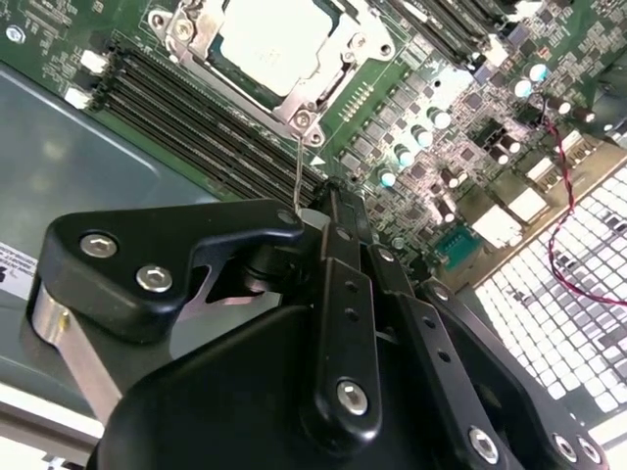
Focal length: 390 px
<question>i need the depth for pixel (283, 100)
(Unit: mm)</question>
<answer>197</answer>
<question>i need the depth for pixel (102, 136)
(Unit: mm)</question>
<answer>203</answer>
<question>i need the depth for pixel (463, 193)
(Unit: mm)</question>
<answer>229</answer>
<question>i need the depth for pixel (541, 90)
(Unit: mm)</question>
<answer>200</answer>
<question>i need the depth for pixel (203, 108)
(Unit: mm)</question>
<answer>202</answer>
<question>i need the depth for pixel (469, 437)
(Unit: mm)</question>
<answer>66</answer>
